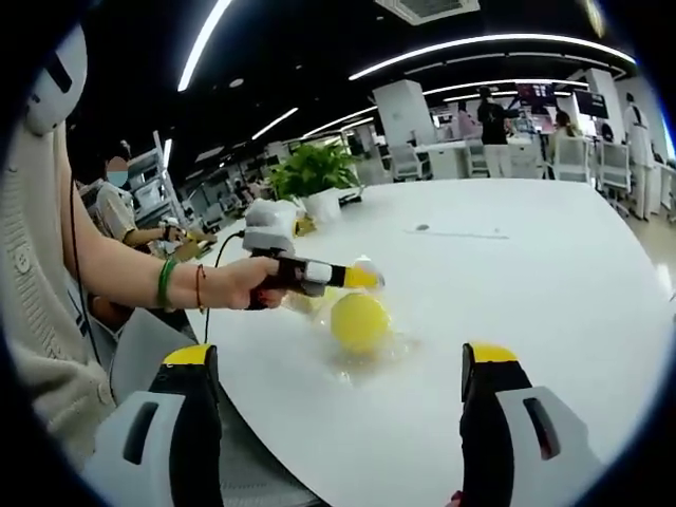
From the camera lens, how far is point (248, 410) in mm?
236

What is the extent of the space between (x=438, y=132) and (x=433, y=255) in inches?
217.03

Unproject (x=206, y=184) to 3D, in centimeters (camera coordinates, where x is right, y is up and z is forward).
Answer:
(-337.7, 167.1, 477.0)

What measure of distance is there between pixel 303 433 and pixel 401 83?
5.97 metres

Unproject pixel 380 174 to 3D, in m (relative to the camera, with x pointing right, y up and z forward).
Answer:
(0.907, 1.655, 4.658)

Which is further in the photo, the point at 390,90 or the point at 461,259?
the point at 390,90

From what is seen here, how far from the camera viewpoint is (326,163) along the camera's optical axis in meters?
0.81

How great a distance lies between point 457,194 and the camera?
0.76 m

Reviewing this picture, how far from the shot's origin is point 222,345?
38.2 cm

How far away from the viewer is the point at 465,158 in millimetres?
2638

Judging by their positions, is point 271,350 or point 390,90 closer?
point 271,350

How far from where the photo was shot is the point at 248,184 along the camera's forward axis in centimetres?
512.8

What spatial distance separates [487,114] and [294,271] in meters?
2.90

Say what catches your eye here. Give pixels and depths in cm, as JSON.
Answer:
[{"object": "block", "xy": [361, 322], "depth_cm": 27.6}, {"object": "table", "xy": [529, 275], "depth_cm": 28.9}, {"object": "potted plant", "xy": [314, 174], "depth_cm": 78.0}]

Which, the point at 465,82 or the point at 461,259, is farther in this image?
the point at 465,82

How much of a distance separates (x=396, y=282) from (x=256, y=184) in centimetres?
550.4

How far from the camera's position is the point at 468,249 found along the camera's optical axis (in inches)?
16.93

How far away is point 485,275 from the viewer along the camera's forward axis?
34.1 centimetres
